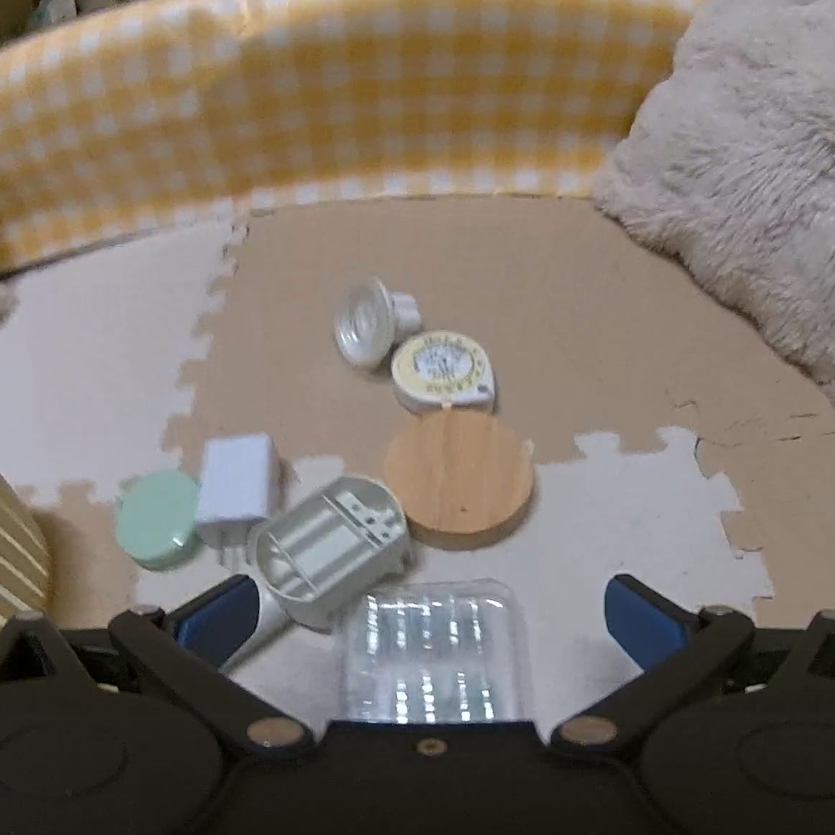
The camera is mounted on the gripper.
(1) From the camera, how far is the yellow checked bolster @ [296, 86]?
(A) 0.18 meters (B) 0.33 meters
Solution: B
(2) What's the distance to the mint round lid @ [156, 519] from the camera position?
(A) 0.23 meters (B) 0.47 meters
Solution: A
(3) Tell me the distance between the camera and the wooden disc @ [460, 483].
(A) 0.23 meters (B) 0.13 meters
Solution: A
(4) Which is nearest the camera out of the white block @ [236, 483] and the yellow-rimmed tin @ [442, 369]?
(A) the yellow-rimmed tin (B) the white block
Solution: B
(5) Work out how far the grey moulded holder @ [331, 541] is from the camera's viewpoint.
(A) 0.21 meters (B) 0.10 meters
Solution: A
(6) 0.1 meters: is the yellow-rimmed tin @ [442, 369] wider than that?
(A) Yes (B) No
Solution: B
